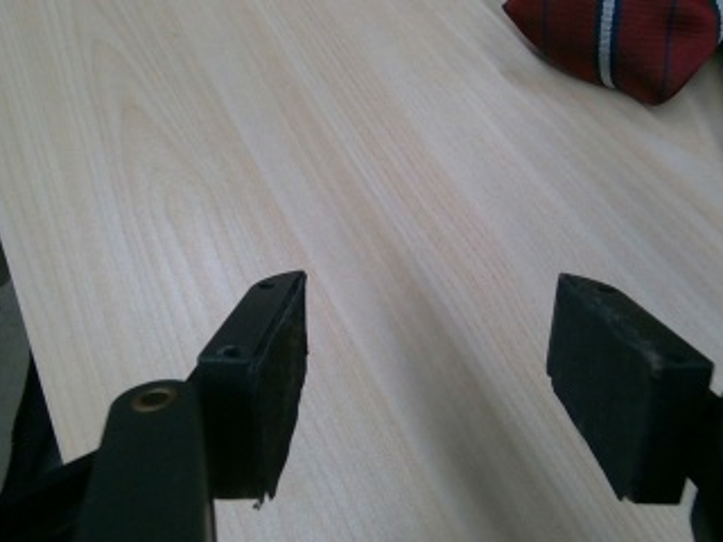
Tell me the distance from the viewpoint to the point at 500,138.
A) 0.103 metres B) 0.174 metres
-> B
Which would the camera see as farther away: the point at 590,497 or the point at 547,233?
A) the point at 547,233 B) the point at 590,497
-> A
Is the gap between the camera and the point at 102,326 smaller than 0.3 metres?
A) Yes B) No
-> A
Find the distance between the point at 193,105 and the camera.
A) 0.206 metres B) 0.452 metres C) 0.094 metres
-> A
